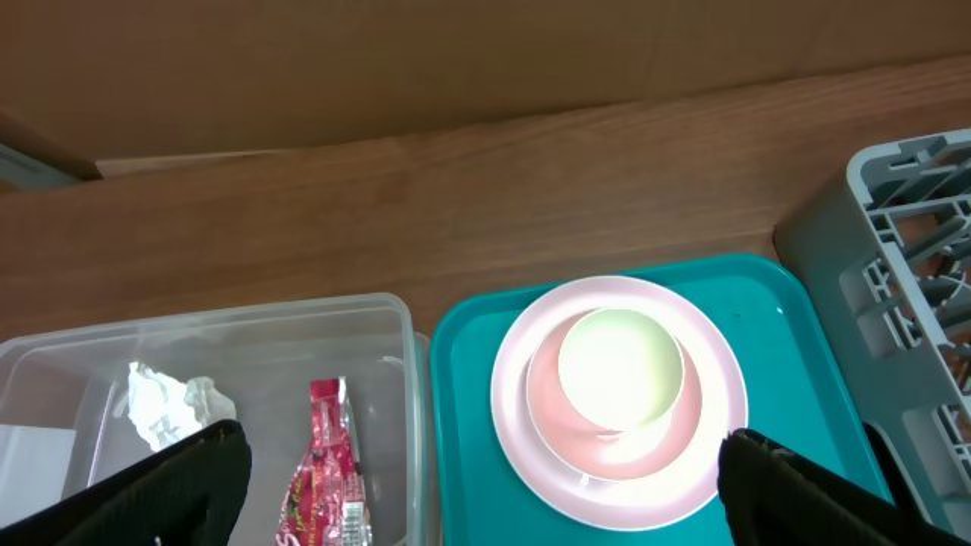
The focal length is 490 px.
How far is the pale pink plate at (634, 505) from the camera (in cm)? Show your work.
Actual span ≈ 18.2 cm
Edges: (566, 513), (665, 290)
Span in pixels = √((665 - 566)² + (513 - 290)²) = 244 px
Distance from the camera = focal length · actual span / span in pixels = 490 · 18.2 / 244 = 36.5 cm
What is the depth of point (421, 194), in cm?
48.5
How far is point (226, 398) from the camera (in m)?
0.395
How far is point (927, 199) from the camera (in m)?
0.389
